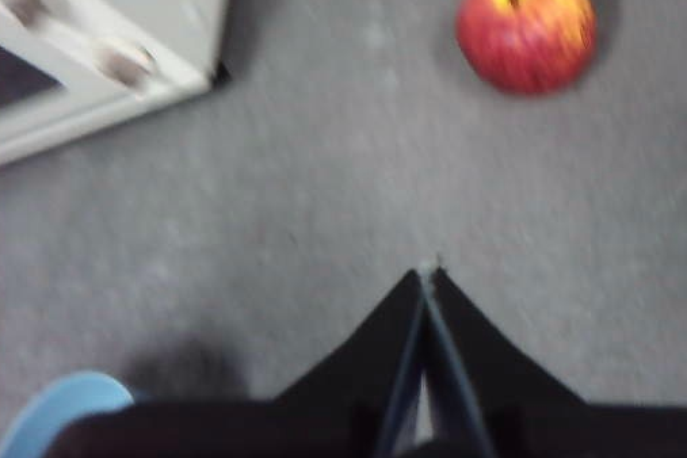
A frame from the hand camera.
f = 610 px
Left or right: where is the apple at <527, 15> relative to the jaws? right
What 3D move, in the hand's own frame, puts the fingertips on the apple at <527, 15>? right 54 mm / up 30 mm / forward 217 mm
